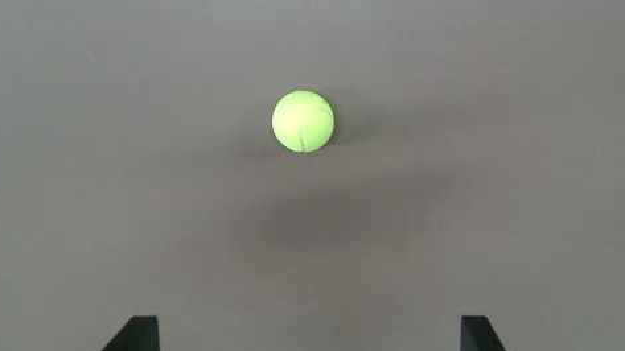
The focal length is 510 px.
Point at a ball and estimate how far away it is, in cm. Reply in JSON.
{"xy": [303, 122], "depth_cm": 52.9}
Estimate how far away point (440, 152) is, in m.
0.596
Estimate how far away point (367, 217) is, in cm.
61.0
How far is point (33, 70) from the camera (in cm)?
56.5
